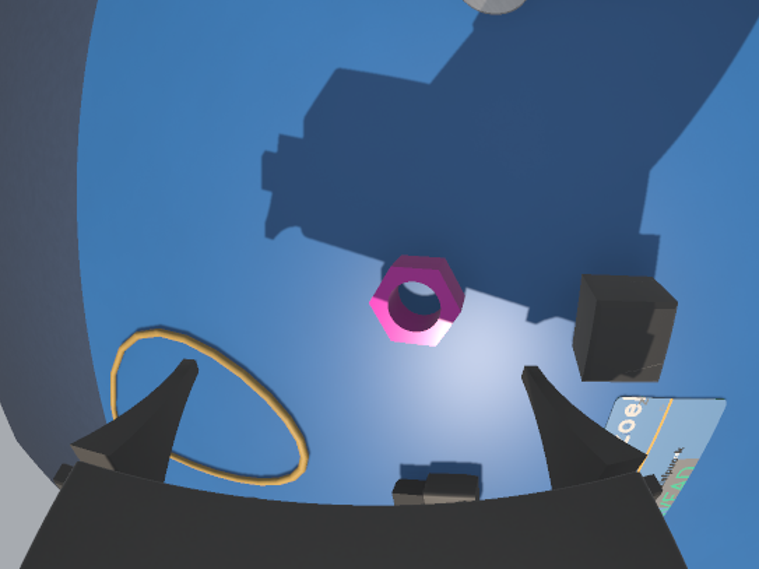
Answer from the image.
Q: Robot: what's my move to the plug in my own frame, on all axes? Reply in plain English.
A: Should be 3.2 cm to the right, 7.1 cm down and 0.4 cm forward.
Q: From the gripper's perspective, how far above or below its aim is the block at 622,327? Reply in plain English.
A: Go 2.1 cm up.
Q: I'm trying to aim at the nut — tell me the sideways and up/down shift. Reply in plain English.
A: Shift 1.7 cm to the right and 0.2 cm up.
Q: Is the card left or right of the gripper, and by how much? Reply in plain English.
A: Approximately 12.2 cm to the right.
